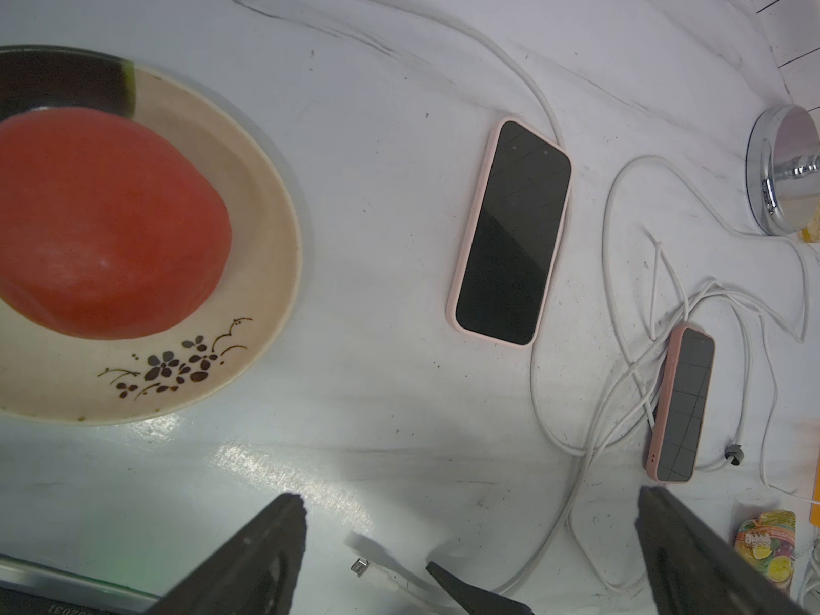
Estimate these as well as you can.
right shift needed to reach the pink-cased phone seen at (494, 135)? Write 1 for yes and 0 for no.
1

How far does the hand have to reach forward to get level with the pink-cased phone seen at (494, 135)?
About 20.2 centimeters

